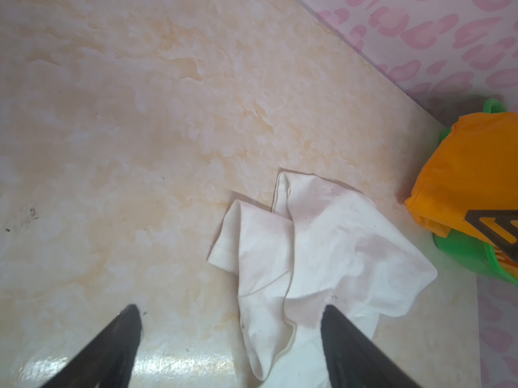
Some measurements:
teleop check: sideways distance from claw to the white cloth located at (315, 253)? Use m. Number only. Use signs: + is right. 0.115
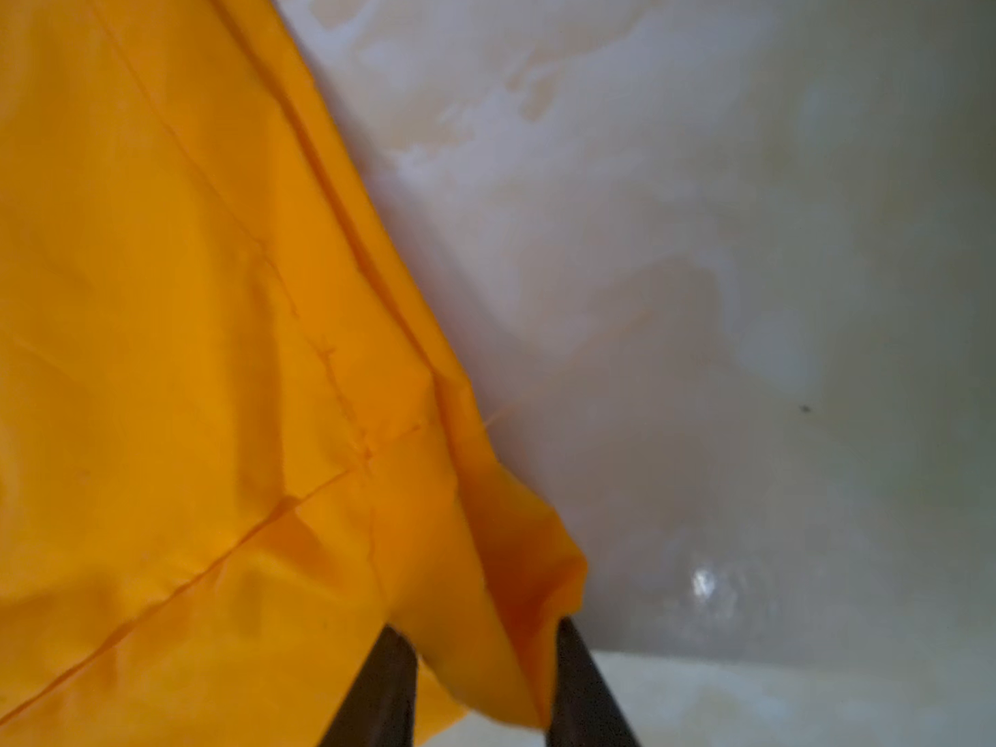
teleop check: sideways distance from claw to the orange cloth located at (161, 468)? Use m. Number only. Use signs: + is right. -0.064
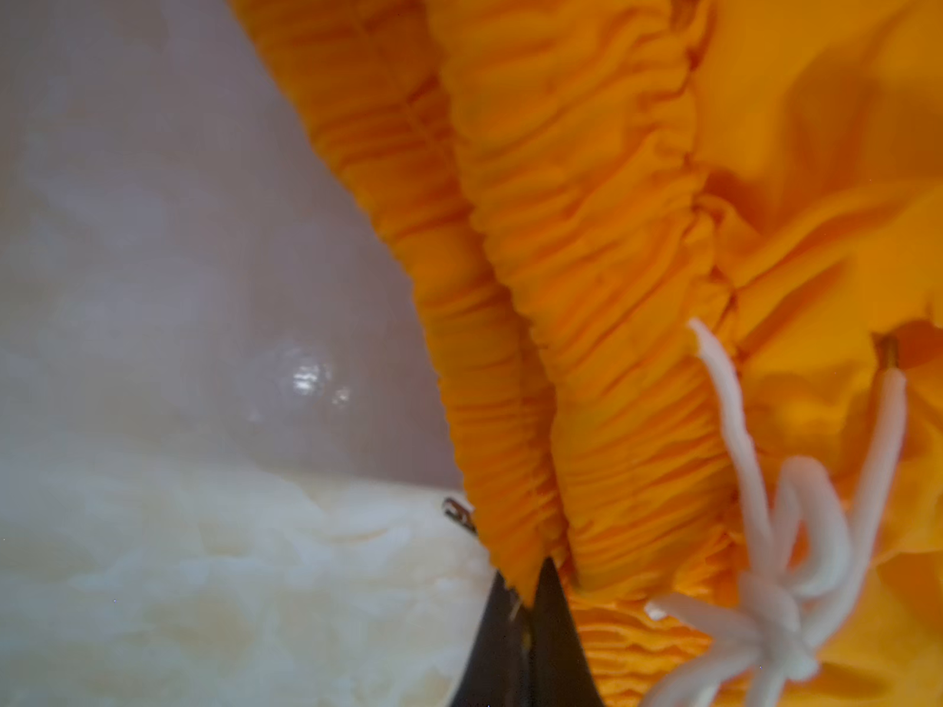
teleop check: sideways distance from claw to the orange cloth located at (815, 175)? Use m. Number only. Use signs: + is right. 0.056
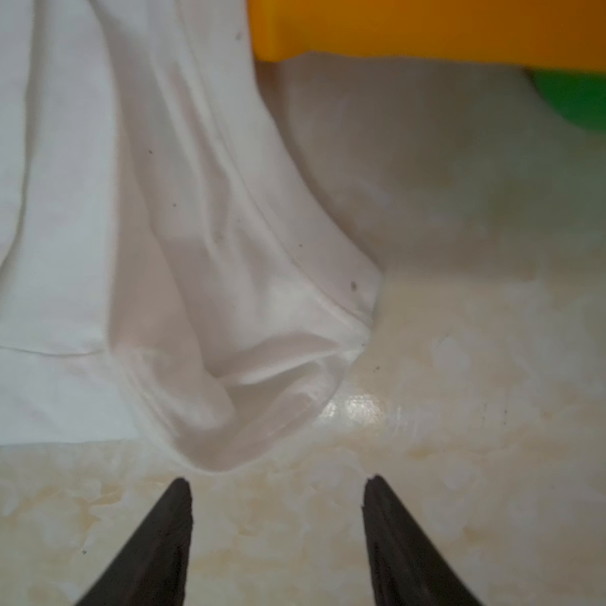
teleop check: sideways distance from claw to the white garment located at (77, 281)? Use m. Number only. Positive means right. -0.090
